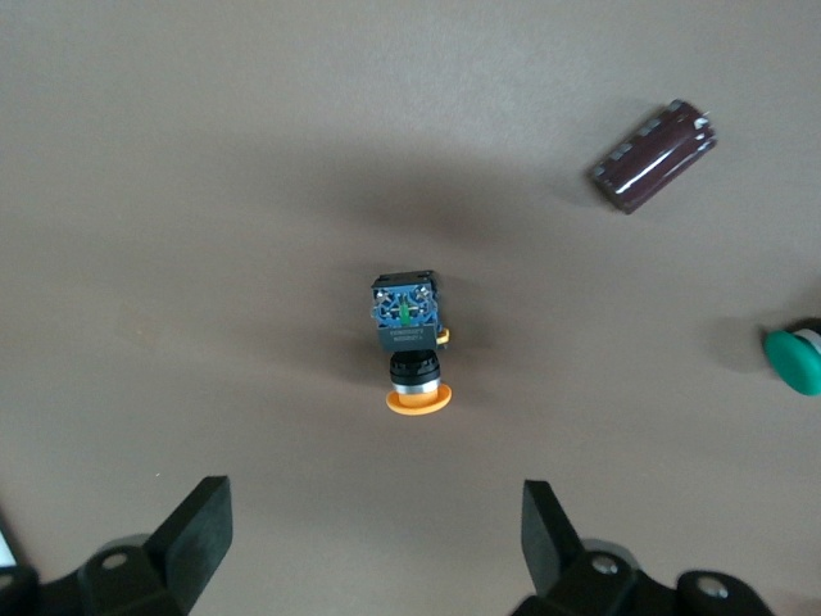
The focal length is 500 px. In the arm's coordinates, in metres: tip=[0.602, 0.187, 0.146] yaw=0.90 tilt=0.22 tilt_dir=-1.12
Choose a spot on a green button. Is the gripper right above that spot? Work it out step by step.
Green button: at (797, 359)
Spot straight below the gripper: (412, 352)
Error right in the image ≈ 0.208 m
Error up in the image ≈ -0.001 m
Image right, in the arm's axes = (cos(yaw), sin(yaw)) = (cos(0.90), sin(0.90)) = (0.622, 0.783)
Image up, in the arm's axes = (-sin(yaw), cos(yaw)) = (-0.783, 0.622)
Move = error right * image right + error up * image up = 0.208 * (0.622, 0.783) + (-0.001) * (-0.783, 0.622) = (0.130, 0.162) m
Target = tip + move = (0.602, 0.187) + (0.130, 0.162) = (0.732, 0.349) m
Length of the move = sqrt(0.130^2 + 0.162^2) = 0.208 m
Lined up (within 0.02 m)? 0.208 >= 0.02, so no
